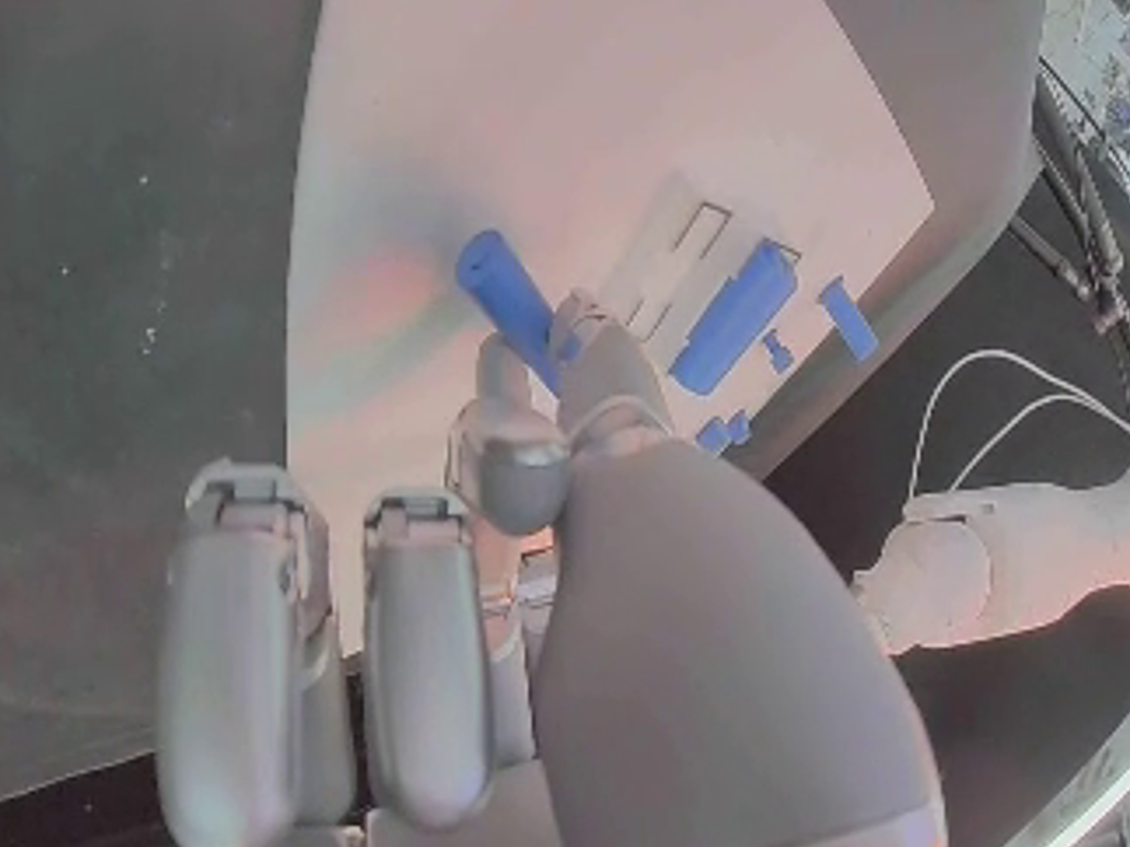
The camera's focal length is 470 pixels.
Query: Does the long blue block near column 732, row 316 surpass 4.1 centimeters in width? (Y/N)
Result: N
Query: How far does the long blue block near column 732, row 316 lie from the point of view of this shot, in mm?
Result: 185
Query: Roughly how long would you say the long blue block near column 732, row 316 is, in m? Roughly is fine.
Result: 0.06
